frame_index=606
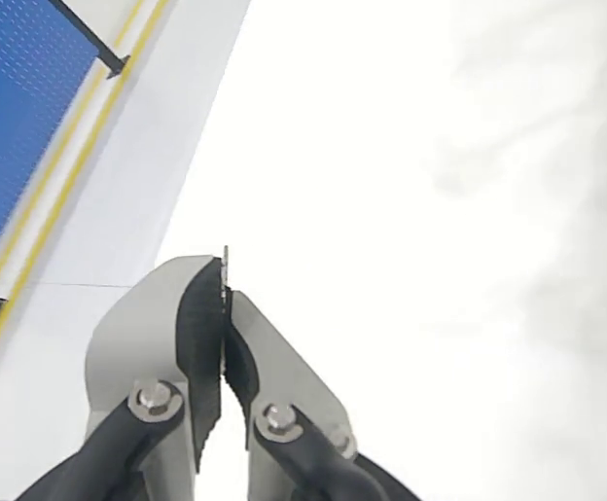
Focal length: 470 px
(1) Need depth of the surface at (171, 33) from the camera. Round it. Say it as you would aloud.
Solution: Two hundred twenty-six centimetres.
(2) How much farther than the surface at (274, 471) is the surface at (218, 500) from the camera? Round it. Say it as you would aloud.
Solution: Twenty-two centimetres.
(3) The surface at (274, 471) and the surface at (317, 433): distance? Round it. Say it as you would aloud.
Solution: One centimetre.
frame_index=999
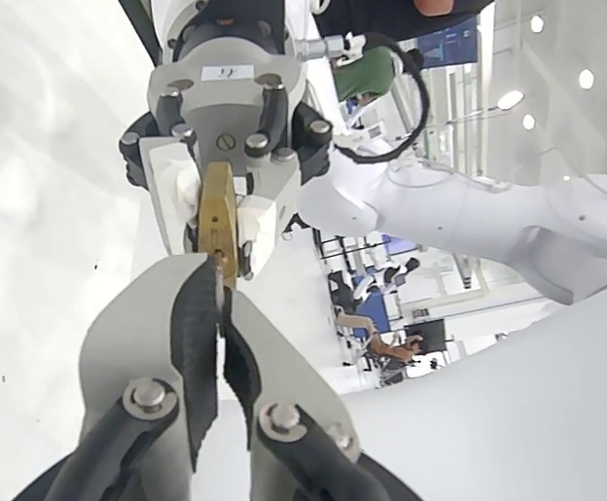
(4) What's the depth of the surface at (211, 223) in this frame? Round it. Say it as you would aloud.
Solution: Fourteen centimetres.
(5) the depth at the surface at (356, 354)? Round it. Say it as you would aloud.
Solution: Five hundred eighty-five centimetres.
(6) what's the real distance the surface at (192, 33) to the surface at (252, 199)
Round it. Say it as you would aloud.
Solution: Thirteen centimetres.
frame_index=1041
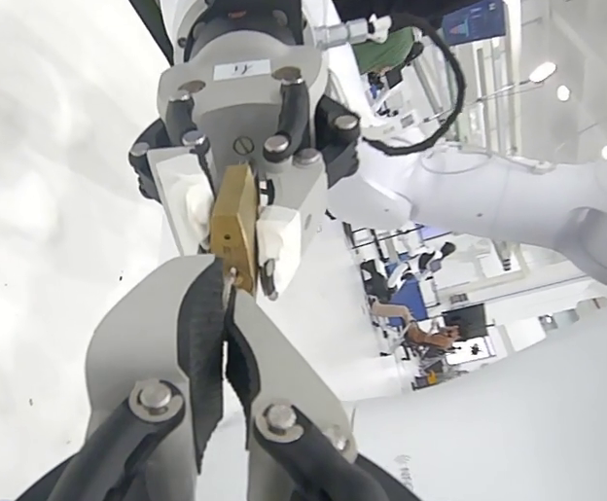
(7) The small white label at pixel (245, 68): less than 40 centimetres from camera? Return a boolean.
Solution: True
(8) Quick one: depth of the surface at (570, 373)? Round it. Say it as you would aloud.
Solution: Thirty-eight centimetres.
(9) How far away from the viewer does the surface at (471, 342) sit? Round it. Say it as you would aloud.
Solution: Five hundred seventy-four centimetres.
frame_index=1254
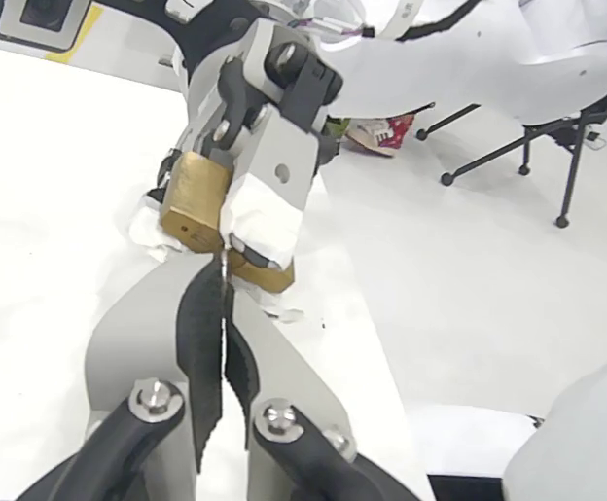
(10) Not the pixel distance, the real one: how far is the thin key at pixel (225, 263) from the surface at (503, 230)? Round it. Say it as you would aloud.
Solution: Two hundred thirty-seven centimetres.
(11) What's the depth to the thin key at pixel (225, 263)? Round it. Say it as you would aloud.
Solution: Thirteen centimetres.
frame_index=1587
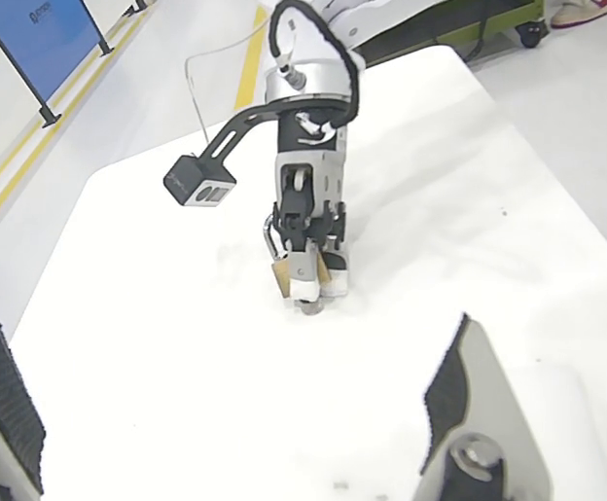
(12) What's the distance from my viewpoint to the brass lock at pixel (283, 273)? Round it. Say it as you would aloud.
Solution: Forty centimetres.
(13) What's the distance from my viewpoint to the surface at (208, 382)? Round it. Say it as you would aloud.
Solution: Thirty-eight centimetres.
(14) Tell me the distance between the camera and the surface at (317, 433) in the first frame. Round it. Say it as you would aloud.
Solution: Eight centimetres.
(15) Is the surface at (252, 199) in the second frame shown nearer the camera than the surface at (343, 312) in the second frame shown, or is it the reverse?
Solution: The surface at (252, 199) in the second frame shown.
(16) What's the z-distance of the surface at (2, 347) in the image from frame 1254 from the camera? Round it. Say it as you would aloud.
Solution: Twenty-six centimetres.
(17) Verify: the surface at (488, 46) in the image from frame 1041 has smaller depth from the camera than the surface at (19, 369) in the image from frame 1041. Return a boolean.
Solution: False
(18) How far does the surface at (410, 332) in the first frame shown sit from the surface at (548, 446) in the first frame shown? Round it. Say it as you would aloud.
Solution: Ten centimetres.
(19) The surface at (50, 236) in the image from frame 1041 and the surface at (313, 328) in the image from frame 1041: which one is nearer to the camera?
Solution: The surface at (50, 236) in the image from frame 1041.
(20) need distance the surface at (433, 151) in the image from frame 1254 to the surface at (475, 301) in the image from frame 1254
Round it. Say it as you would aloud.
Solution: One hundred twenty centimetres.
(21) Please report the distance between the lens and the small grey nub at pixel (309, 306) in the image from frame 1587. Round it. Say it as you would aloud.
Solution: Forty centimetres.
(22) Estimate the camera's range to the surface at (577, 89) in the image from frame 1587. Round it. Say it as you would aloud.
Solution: One hundred sixty-six centimetres.
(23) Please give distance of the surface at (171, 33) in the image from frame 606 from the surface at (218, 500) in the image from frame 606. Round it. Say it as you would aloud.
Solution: Two hundred thirty-nine centimetres.
